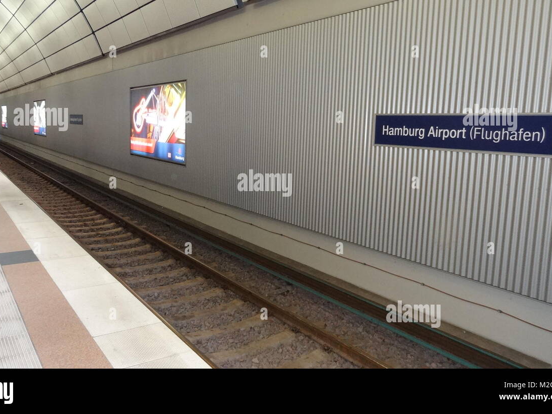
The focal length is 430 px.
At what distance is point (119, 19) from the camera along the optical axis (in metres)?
11.2

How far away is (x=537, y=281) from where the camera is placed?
4.02 metres

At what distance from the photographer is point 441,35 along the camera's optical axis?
4539 millimetres

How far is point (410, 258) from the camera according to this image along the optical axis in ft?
16.6

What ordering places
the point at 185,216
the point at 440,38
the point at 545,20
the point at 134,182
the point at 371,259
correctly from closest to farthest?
the point at 545,20 → the point at 440,38 → the point at 371,259 → the point at 185,216 → the point at 134,182

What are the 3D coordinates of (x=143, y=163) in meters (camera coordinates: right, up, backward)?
(-3.51, 1.15, -11.39)

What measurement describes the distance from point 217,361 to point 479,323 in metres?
2.70

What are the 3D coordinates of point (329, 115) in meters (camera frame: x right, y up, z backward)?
(0.74, 1.26, -6.00)

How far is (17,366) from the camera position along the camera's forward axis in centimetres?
299

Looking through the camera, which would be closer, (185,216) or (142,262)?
(142,262)

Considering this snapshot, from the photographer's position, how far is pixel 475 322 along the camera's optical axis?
179 inches

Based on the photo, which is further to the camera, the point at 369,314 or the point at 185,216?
the point at 185,216

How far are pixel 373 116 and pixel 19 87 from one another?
28.4 m

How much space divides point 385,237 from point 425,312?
3.20 feet

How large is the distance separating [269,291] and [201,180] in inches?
154

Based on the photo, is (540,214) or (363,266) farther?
(363,266)

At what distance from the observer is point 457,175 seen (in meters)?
4.52

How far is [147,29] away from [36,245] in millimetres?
6397

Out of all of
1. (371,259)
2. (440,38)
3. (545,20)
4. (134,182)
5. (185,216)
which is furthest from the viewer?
(134,182)

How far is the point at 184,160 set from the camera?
31.5ft

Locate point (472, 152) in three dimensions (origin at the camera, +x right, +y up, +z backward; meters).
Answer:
(1.95, 0.55, -4.36)

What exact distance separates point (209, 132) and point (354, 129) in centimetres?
385

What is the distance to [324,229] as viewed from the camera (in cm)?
622
